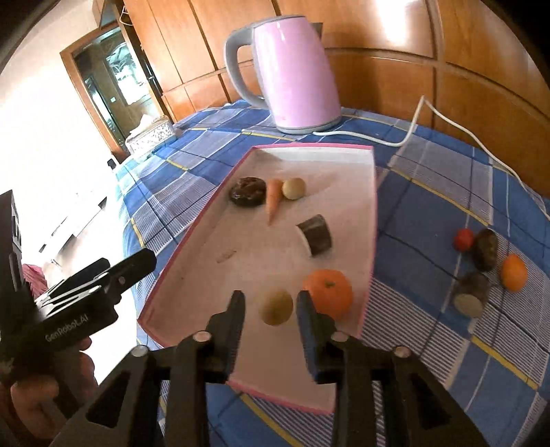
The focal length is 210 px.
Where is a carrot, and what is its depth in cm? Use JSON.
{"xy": [273, 199], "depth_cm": 24.5}
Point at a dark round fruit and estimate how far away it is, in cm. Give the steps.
Pixel: (248, 192)
Endpoints: (229, 192), (266, 192)
Apparent size = 266 − 229 = 37 px
Physical size ≈ 4.7 cm
Depth = focal length × physical size ÷ apparent size = 210 × 4.7 ÷ 37 = 26.7 cm
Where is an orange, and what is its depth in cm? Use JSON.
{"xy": [328, 287], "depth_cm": 13.9}
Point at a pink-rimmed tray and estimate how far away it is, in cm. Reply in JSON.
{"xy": [374, 193], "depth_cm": 19.2}
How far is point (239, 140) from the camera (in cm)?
43.3
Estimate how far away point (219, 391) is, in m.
0.145
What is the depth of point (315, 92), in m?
0.305
